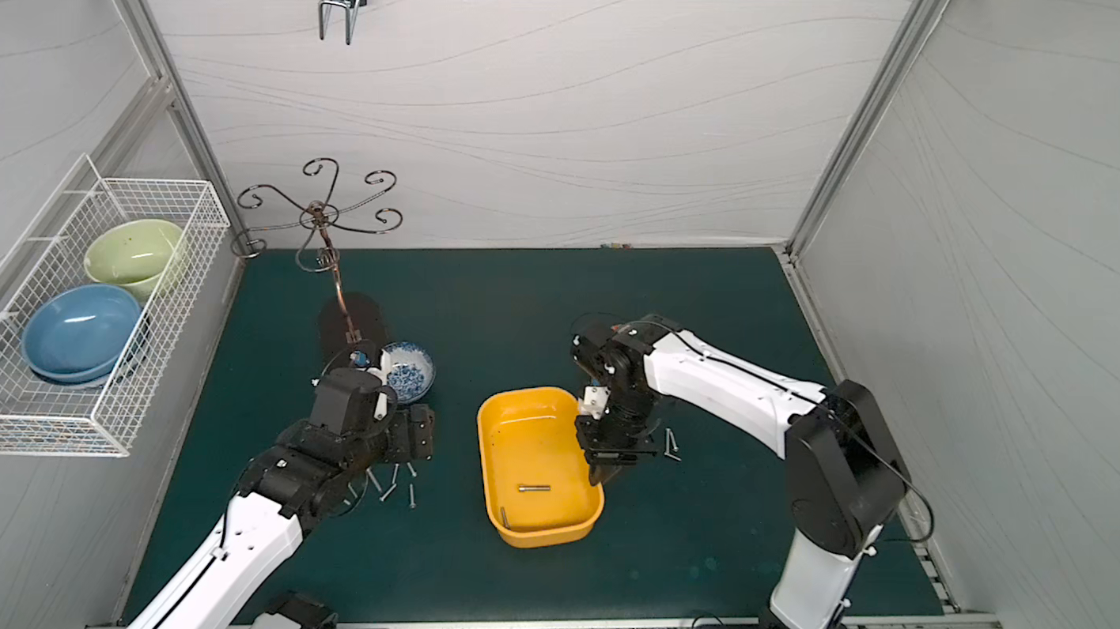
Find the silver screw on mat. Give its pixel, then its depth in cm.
(394, 481), 90.9 cm
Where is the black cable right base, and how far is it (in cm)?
(701, 615), 76.3 cm
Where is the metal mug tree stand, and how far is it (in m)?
(321, 250), 0.928 m
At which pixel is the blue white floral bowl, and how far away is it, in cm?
(411, 370), 102.8 cm
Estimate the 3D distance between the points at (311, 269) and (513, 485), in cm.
44.5
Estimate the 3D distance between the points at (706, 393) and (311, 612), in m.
0.51
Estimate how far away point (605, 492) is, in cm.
80.7
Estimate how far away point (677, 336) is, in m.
0.65
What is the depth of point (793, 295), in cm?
117.2
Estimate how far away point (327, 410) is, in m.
0.60
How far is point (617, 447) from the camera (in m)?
0.76
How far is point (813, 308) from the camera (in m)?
1.20
